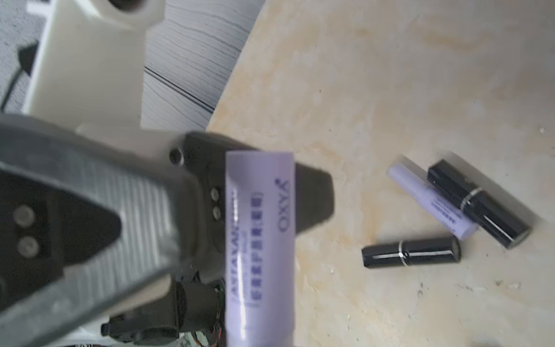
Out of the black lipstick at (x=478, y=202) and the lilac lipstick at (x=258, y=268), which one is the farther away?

the black lipstick

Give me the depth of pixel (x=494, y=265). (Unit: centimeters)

roughly 24.4 centimeters

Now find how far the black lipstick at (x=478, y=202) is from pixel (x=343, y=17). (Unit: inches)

roughly 9.9 inches

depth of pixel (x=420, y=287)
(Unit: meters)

roughly 0.276 meters

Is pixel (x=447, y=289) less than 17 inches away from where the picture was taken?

yes

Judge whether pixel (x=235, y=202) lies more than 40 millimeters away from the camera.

yes

